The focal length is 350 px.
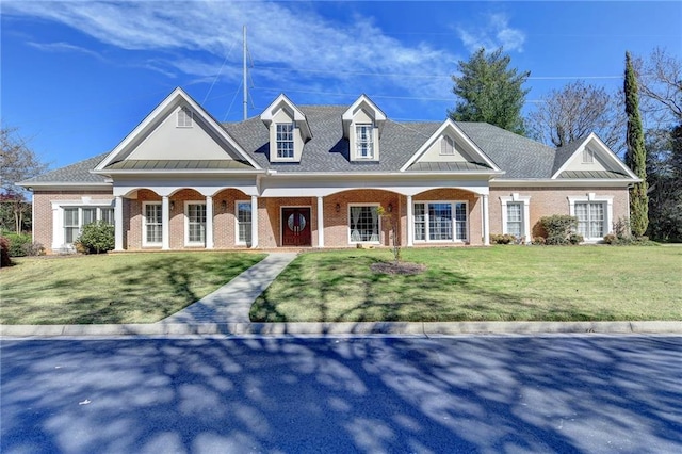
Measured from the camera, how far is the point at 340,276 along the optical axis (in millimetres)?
9695

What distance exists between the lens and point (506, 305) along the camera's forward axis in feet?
22.7

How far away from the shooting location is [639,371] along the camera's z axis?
426 centimetres

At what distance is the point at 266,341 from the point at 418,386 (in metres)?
2.62

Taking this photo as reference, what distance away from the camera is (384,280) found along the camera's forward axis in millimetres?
9164

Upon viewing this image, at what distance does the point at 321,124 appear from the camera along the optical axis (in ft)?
66.3

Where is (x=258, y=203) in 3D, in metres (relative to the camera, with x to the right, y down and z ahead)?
(-3.97, -1.15, 16.92)

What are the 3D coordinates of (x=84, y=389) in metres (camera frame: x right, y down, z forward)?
(-2.79, 1.77, 3.84)

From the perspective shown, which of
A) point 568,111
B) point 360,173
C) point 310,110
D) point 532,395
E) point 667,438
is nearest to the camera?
point 667,438

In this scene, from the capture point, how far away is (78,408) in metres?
3.42

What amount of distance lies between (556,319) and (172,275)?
990 centimetres

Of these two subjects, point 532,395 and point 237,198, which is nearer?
point 532,395

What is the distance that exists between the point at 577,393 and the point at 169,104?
17.0 meters

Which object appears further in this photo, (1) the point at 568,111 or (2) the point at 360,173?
(1) the point at 568,111

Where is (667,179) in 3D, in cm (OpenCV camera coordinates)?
(2606, -378, 2808)

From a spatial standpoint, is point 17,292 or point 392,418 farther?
point 17,292

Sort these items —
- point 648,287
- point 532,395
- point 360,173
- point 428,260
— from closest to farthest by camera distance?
point 532,395, point 648,287, point 428,260, point 360,173

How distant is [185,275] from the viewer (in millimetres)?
10562

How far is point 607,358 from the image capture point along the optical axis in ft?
15.4

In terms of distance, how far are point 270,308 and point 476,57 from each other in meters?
35.2

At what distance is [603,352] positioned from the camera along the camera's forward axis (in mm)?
4934

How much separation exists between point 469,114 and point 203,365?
110ft

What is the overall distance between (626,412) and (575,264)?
972cm
